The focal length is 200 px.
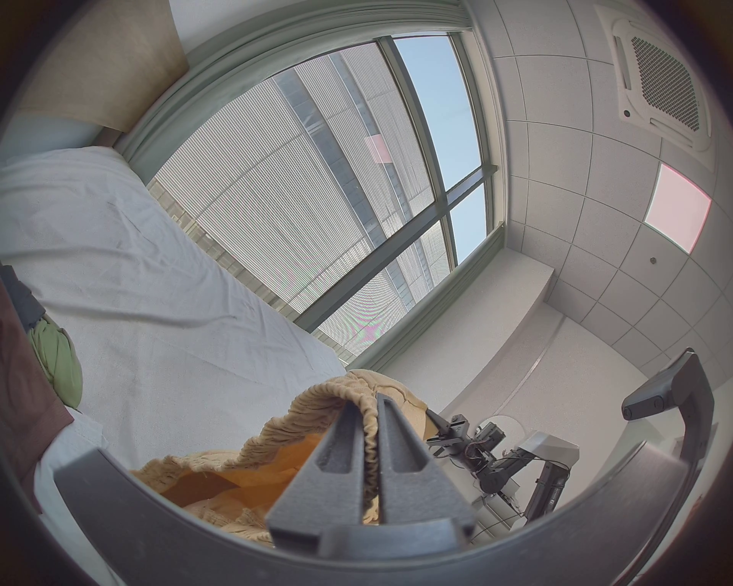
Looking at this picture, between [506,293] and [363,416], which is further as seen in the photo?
[506,293]

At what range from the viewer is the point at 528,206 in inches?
67.17

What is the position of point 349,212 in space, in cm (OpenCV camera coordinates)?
(-11.3, -56.7, 132.0)

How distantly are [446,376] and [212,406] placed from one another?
201.7 cm

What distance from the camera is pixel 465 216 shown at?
200.4 centimetres

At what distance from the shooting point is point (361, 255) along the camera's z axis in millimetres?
1562

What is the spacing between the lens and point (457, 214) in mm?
1909

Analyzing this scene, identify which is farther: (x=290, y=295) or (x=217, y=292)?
(x=290, y=295)

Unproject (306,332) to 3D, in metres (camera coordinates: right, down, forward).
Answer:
(-0.435, 0.289, 1.403)

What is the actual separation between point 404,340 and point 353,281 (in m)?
0.948

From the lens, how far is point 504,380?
2118 millimetres

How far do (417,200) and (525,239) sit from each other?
1.635 m

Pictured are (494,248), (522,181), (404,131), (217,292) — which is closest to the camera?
(217,292)

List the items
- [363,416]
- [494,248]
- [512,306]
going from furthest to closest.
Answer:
[494,248] → [512,306] → [363,416]

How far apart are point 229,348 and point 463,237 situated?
240.1 cm

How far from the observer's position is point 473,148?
1.617 meters

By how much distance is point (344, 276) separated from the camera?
1582 mm

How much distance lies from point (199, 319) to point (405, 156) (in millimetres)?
1616

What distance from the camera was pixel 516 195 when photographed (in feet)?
5.737

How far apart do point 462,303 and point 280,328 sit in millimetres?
2049

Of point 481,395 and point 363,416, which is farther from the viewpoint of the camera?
point 481,395

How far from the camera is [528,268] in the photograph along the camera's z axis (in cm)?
209.5

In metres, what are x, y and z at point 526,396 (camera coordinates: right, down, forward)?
(2.020, 1.295, 1.885)
